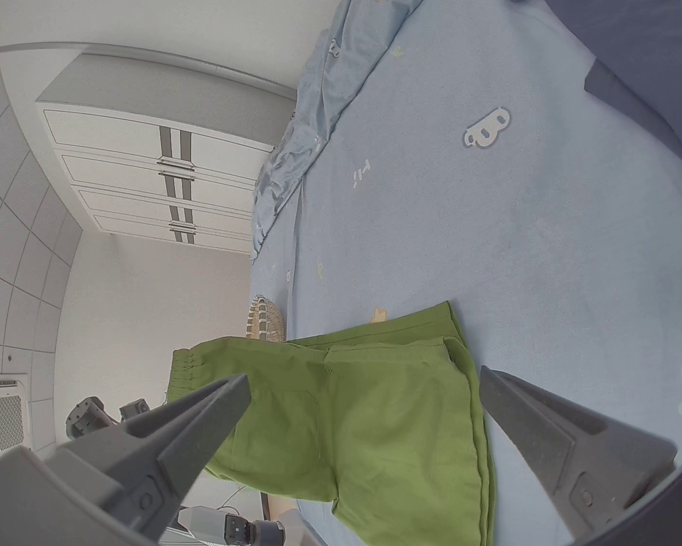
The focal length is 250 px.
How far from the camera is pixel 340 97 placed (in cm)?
47.5

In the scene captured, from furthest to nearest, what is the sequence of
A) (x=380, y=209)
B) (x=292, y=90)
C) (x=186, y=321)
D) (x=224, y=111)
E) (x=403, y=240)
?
(x=186, y=321), (x=292, y=90), (x=224, y=111), (x=380, y=209), (x=403, y=240)

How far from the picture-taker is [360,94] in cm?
43.5

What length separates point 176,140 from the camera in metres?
1.134

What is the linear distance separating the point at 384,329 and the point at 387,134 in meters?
0.276

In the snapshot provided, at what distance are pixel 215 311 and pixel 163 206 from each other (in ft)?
4.333

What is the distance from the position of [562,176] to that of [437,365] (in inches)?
6.80

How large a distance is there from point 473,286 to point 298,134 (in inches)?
24.91

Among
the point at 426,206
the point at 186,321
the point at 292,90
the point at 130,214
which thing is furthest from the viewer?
the point at 186,321

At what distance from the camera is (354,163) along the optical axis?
0.419m

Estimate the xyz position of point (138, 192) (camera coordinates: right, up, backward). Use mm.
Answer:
(-1522, 564, -1511)

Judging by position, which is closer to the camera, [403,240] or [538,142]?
[538,142]

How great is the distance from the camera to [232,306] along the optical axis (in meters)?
2.655

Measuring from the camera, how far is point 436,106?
244 millimetres

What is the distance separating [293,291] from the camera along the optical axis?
2.058 feet

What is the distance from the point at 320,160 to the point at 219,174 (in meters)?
1.171

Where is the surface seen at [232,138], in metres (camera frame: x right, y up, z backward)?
(-0.597, 0.713, -1.180)

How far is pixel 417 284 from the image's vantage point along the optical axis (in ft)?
0.828

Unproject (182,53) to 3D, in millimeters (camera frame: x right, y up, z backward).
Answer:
(-991, 1293, -1027)

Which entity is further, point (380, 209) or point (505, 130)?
point (380, 209)

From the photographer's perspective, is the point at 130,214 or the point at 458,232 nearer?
the point at 458,232

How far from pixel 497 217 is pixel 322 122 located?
0.523 meters

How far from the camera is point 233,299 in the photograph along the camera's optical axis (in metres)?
2.671
